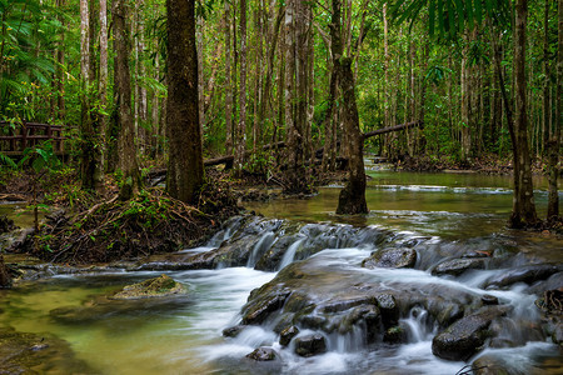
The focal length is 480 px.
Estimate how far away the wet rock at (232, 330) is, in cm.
551.6
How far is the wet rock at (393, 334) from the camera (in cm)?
490.6
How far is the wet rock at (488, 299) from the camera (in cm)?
499.2
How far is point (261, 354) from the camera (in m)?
4.758
